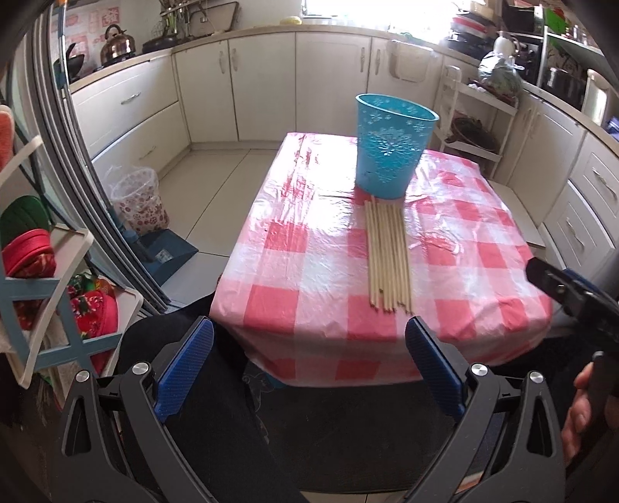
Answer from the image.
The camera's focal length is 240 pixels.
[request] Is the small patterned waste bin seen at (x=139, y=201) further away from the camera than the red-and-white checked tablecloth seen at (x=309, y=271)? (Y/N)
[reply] Y
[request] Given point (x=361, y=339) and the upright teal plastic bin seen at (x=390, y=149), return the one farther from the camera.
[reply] the upright teal plastic bin seen at (x=390, y=149)
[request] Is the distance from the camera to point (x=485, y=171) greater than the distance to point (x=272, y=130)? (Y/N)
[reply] N
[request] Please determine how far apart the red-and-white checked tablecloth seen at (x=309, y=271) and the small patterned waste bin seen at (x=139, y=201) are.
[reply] around 835 millimetres
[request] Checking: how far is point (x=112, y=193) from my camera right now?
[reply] around 722 millimetres
